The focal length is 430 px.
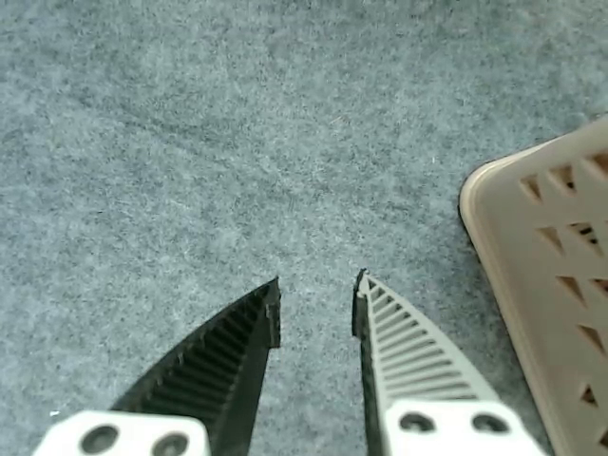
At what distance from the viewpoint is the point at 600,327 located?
11.7 centimetres

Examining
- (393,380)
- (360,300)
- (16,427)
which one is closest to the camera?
(393,380)

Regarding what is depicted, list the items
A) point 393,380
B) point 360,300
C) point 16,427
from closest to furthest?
point 393,380
point 360,300
point 16,427

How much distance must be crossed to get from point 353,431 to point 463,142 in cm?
12.4

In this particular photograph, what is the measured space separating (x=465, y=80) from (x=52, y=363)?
0.202 m

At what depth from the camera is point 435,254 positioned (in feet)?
0.570

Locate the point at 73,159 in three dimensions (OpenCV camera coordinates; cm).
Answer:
(-9.4, -2.8, 17.6)

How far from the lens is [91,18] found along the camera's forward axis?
0.591 ft

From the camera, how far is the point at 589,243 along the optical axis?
0.363 ft

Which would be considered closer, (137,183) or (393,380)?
(393,380)

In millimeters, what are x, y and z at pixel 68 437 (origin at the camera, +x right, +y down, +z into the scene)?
(-39, 35, 71)

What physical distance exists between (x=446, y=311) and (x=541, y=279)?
42mm

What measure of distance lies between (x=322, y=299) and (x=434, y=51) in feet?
0.372

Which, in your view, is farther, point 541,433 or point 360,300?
point 541,433

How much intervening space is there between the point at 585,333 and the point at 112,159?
0.584 ft

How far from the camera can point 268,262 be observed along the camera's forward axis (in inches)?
6.81

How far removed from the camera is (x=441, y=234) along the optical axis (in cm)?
17.4

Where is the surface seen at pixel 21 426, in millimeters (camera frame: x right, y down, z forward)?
(-110, 77, 167)

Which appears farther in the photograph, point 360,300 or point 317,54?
point 317,54

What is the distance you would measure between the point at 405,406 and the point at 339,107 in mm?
130

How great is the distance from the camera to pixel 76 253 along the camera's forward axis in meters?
0.173

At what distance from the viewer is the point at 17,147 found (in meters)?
0.176

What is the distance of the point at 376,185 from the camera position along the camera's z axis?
176 mm
